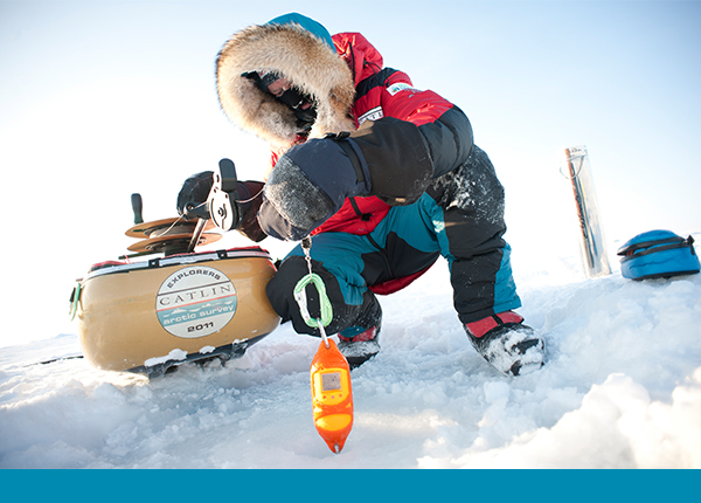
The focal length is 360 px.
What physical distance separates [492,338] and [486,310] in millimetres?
119

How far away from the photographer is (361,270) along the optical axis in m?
1.51

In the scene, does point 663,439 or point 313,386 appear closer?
point 663,439

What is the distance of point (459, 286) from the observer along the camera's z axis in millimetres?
1284

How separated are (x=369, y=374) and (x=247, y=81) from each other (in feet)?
4.69

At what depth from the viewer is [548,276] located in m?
3.35

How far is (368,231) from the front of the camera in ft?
5.21

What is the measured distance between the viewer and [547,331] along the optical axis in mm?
1370

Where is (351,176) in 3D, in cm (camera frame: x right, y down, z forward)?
(0, -17, 80)

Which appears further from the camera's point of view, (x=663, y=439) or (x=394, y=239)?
(x=394, y=239)

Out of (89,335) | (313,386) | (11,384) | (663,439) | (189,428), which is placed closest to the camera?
(663,439)

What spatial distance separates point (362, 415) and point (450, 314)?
53.1 inches

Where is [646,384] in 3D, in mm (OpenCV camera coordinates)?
(603, 270, 729)

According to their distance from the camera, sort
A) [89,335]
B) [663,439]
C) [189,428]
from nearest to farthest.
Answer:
[663,439], [189,428], [89,335]

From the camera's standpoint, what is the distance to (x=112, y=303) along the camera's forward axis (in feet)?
3.94

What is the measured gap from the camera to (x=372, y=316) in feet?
5.21

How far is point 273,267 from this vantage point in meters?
1.49

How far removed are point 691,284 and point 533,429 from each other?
0.76 metres

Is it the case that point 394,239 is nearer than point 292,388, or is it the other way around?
point 292,388

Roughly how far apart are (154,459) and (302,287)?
541 mm

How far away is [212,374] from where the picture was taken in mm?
1426

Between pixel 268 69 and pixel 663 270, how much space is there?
5.61 ft

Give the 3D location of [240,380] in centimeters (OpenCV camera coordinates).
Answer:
(-45, 53, 146)
